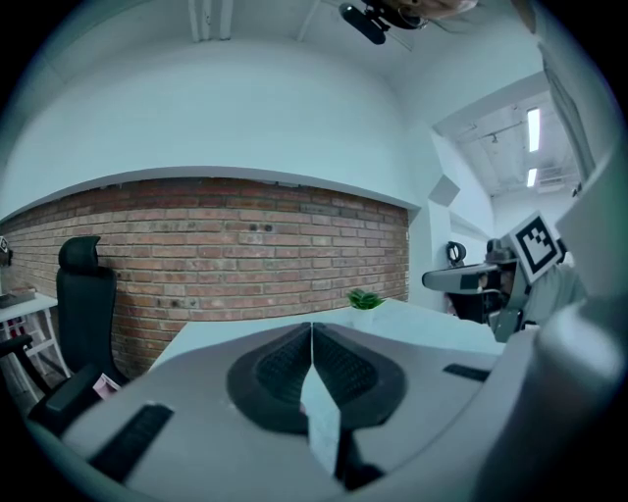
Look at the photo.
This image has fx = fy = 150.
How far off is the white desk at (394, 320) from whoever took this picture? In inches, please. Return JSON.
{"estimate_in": 23.8}

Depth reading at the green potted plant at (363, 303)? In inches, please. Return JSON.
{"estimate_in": 21.6}

